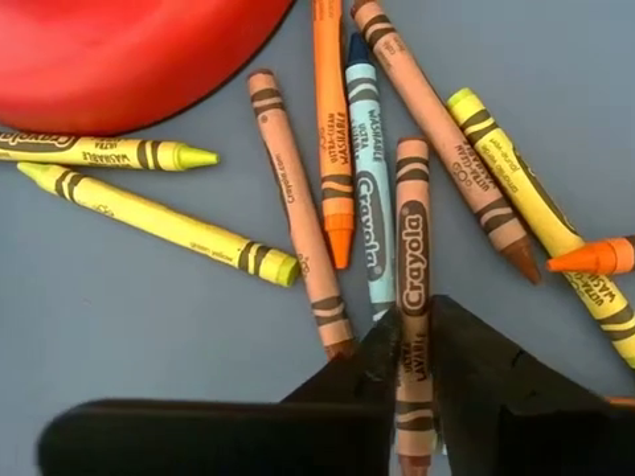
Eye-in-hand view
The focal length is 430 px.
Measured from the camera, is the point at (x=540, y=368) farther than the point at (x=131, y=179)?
Nope.
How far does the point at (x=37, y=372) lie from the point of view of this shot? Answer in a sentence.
The camera is separated from the point at (x=37, y=372) by 0.132 m.
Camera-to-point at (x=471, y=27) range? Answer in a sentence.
The distance from the camera to the point at (x=471, y=27) is 0.117 m.
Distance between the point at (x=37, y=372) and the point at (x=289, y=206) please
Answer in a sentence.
The distance of the point at (x=37, y=372) from the point at (x=289, y=206) is about 0.090 m.
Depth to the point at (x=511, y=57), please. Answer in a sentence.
The image puts the point at (x=511, y=57) at a depth of 0.113 m.
